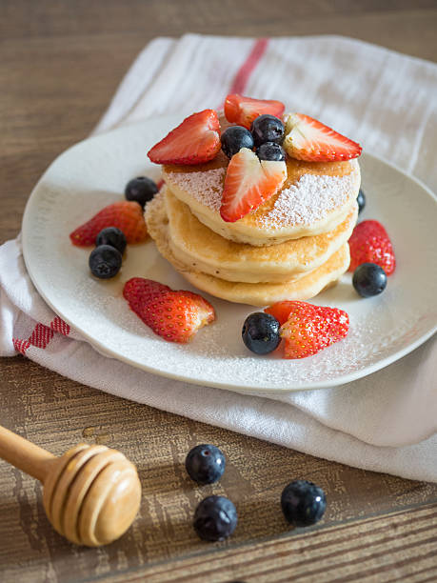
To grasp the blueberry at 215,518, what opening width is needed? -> ~16 millimetres.
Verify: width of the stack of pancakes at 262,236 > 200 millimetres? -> No.
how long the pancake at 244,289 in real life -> ~78 millimetres.
